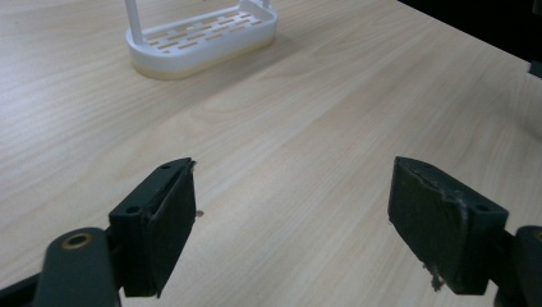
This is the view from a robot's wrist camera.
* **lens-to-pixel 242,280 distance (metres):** 0.154
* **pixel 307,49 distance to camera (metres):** 0.324
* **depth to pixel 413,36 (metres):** 0.396
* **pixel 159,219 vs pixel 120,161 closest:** pixel 159,219
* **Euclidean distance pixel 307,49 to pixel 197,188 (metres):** 0.220
